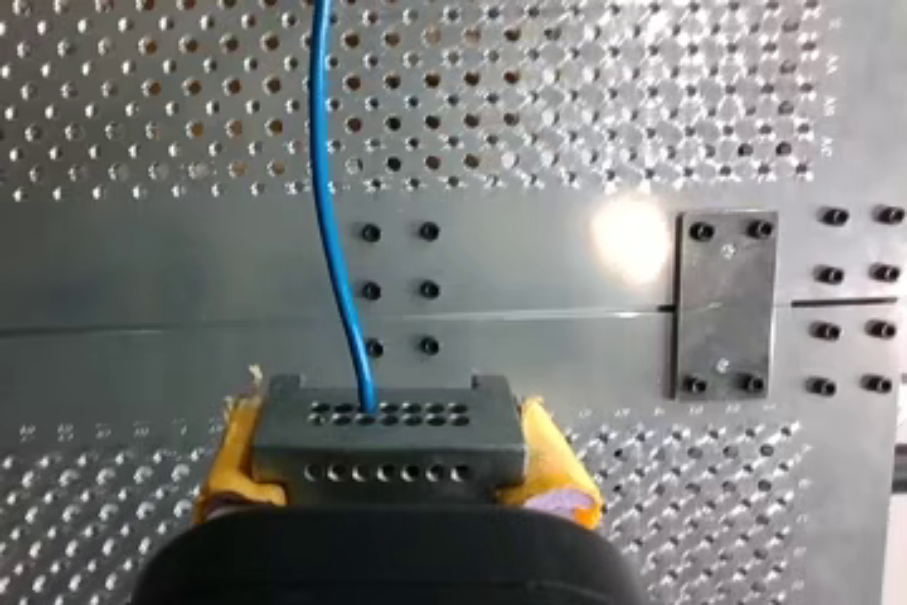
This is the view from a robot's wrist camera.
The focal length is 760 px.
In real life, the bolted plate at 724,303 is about 9.9 cm long.
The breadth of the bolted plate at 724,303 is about 5.0 cm.
